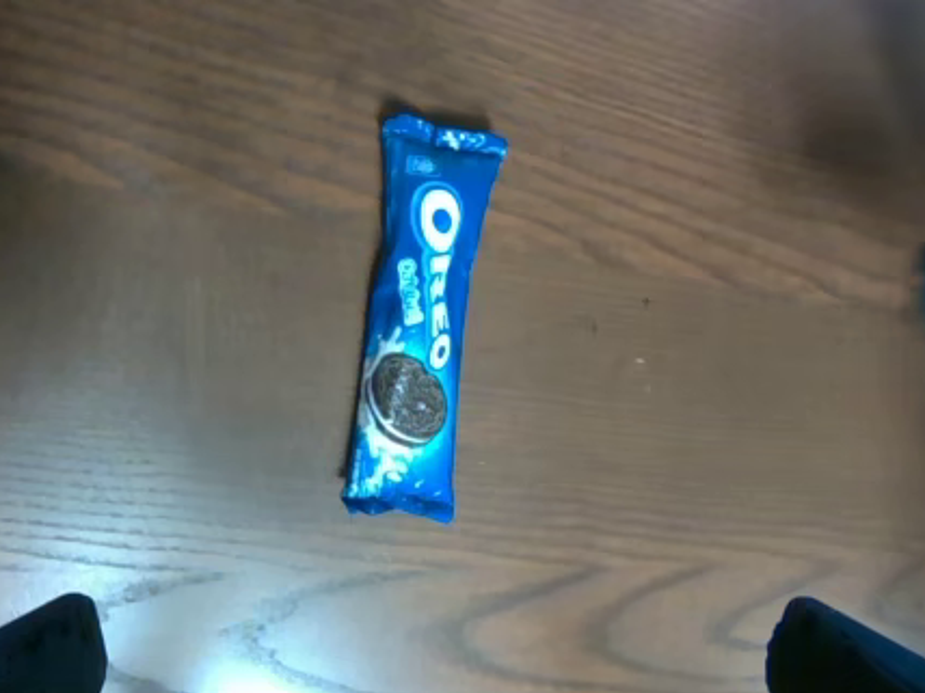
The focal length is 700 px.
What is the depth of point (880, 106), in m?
0.46
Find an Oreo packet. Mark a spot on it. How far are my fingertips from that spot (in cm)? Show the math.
Where the fingertips would meet: pixel (423, 638), depth ≈ 9.5 cm
Oreo packet: pixel (441, 160), depth ≈ 34.3 cm
Ahead = object depth − fingertip depth = 34.3 − 9.5 = 24.8 cm
Right of the fingertips ≈ 0.6 cm
Down from the fingertips ≈ -14.6 cm
Straight-line distance = √(ahead² + right² + down²) = √(24.8² + 0.6² + (-14.6)²) = 28.8 cm
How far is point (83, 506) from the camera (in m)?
0.33
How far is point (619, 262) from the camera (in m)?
0.41
